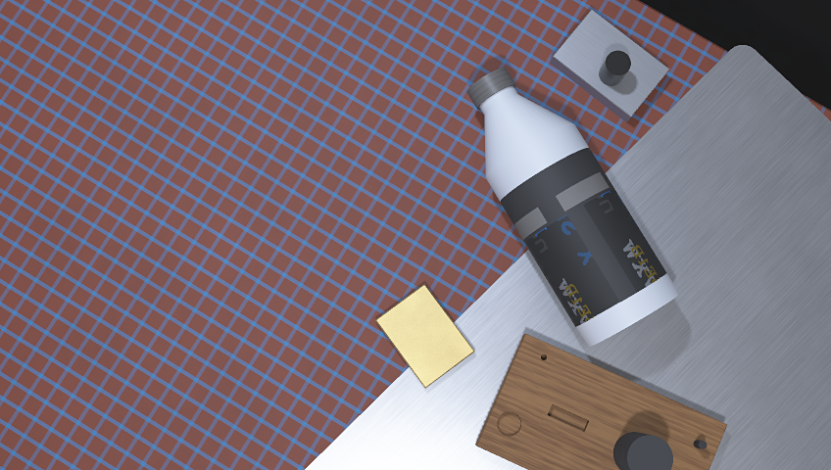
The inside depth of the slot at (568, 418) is 0.007 meters.
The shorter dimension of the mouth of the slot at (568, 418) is 0.008 meters.
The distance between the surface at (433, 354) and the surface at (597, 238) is 0.135 meters.
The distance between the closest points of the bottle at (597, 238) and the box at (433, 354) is 0.065 meters.
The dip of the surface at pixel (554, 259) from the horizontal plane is 54°.
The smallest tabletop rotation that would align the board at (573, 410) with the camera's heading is 66°.
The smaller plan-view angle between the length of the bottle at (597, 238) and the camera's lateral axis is 60°.
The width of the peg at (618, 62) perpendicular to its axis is 0.017 meters.
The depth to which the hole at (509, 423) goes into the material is 0.005 meters.
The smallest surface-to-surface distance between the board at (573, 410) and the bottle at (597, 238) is 0.010 meters.
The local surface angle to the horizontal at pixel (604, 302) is 28°.
